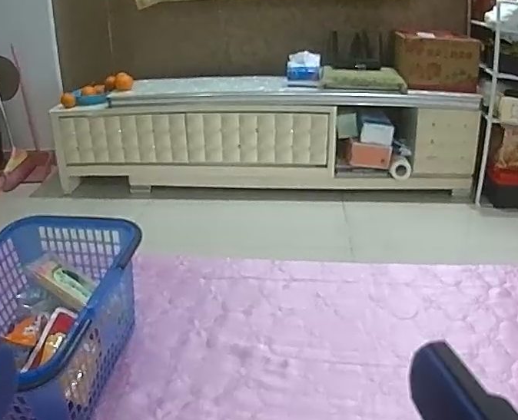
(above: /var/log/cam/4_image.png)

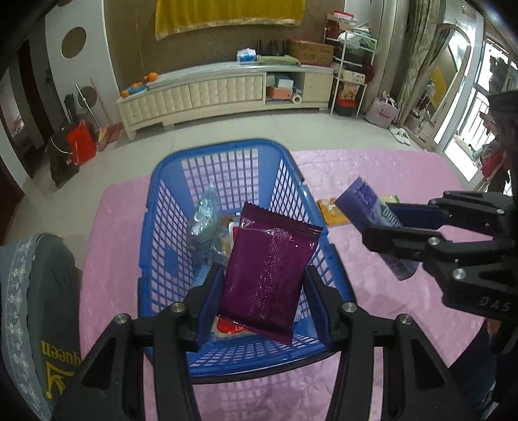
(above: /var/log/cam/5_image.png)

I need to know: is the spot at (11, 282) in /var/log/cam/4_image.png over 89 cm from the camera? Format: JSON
{"result": false}
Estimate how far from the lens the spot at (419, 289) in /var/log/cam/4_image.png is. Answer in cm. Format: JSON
{"result_cm": 54.8}
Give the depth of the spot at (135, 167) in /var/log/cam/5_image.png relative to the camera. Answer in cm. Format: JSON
{"result_cm": 106.2}
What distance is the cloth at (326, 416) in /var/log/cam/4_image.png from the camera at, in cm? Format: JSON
{"result_cm": 39.0}
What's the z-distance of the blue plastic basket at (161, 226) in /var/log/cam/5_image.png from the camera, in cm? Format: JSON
{"result_cm": 20.2}
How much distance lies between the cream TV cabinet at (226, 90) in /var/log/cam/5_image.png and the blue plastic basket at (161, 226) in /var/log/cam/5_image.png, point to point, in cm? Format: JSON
{"result_cm": 130.7}
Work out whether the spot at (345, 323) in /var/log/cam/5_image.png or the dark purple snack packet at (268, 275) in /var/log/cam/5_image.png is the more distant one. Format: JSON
{"result": "dark purple snack packet at (268, 275) in /var/log/cam/5_image.png"}
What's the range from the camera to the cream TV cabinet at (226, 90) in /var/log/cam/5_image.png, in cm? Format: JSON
{"result_cm": 117.1}
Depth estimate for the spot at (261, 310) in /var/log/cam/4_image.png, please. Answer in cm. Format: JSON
{"result_cm": 52.2}
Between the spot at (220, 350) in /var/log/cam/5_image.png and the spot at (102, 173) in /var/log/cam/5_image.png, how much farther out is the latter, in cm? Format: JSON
{"result_cm": 86.5}
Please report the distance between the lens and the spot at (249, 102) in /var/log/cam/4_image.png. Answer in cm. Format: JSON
{"result_cm": 155.1}
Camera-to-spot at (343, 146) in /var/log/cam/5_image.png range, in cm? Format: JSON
{"result_cm": 116.8}
